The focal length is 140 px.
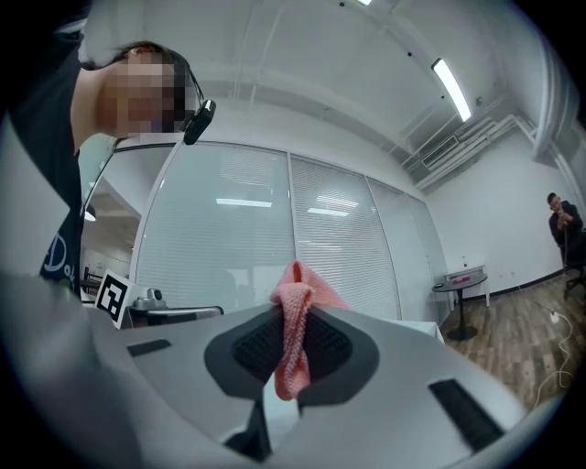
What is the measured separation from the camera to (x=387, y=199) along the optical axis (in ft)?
5.615

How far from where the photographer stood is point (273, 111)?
1.580 metres

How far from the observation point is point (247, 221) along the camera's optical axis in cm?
95.0

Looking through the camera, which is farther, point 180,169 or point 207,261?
point 180,169

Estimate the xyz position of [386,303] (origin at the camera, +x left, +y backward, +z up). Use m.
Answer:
(-0.884, -1.097, -0.664)

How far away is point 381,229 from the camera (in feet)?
4.641

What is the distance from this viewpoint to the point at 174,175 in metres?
0.851

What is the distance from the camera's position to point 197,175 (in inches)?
36.31

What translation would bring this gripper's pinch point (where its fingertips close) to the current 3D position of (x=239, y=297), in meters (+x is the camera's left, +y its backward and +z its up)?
(0.329, -0.661, -0.331)

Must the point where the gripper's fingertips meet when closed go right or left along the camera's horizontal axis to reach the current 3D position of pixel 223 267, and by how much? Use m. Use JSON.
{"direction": "left", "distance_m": 0.434}

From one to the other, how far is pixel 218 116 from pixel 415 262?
10.088 feet

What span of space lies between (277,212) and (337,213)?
57.0 cm

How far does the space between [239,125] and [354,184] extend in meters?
1.524

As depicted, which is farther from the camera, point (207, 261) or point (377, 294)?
point (377, 294)

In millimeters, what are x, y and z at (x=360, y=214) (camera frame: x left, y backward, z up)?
(-694, -1369, 207)

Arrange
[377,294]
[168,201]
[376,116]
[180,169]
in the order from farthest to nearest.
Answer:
[376,116] → [377,294] → [180,169] → [168,201]

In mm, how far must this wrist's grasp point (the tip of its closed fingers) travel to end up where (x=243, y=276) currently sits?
807

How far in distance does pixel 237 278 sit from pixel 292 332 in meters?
0.822

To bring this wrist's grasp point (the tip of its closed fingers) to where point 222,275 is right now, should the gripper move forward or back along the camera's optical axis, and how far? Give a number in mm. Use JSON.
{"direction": "forward", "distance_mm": 670}

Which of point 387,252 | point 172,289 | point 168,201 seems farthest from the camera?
point 387,252

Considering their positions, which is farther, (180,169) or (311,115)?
(311,115)

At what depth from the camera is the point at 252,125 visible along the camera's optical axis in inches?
52.01

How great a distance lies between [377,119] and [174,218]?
3.038m

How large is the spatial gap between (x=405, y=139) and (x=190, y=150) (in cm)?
346.9

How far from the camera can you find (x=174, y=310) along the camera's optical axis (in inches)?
4.82

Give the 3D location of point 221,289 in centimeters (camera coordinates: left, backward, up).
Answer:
(44.3, -74.3, -33.5)

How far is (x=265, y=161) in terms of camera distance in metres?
1.201
